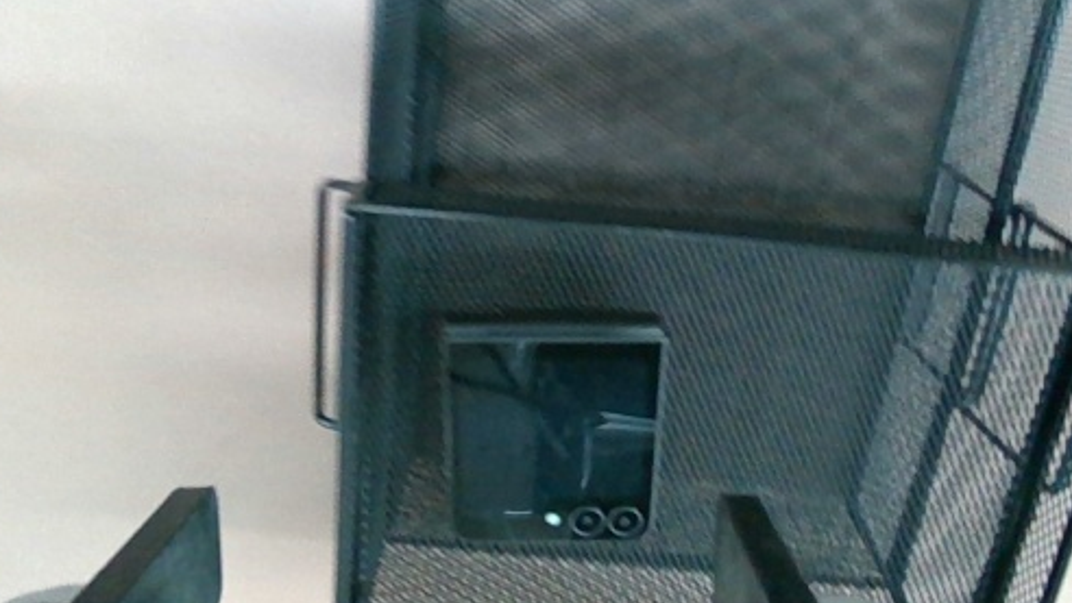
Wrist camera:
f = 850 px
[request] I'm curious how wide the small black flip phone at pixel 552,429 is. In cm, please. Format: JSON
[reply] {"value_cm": 6.7}
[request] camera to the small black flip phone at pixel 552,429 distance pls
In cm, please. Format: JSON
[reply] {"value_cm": 28.1}
